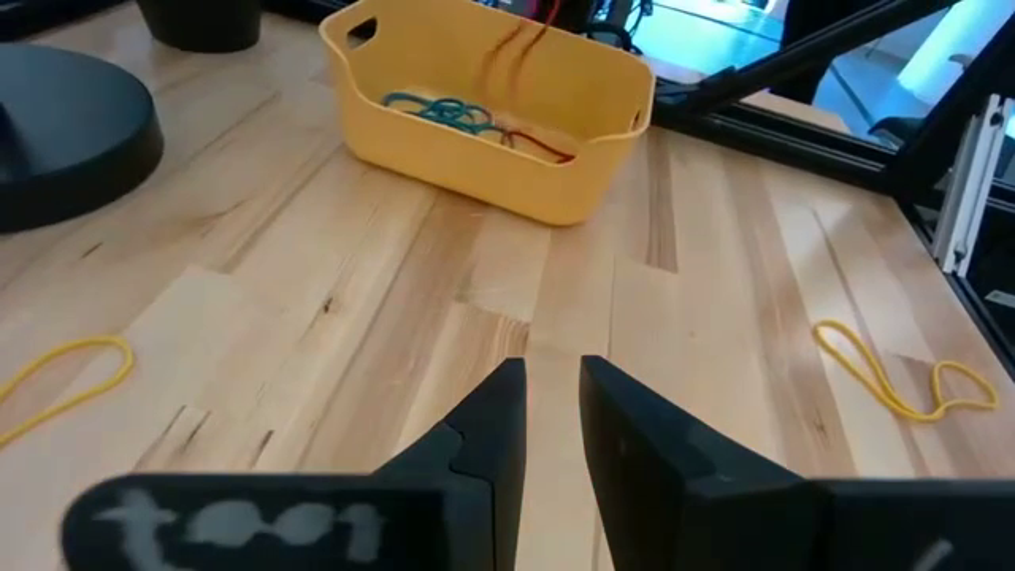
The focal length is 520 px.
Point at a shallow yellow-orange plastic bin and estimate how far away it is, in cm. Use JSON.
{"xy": [587, 84], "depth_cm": 39.1}
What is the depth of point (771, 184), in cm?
46.5
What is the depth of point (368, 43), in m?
0.356
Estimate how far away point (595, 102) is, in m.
0.395
